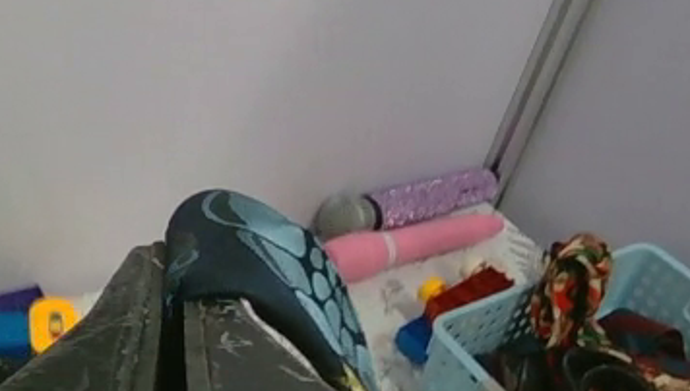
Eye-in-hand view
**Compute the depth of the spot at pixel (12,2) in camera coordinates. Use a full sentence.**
Relative to the camera, the spot at pixel (12,2) sits at a depth of 52.6 centimeters.

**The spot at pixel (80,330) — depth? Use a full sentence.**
In camera coordinates, the spot at pixel (80,330) has a depth of 10.0 centimeters.

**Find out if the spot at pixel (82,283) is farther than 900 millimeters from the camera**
nope

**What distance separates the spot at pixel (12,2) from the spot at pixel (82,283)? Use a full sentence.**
The real-world distance between the spot at pixel (12,2) and the spot at pixel (82,283) is approximately 28.5 centimeters.

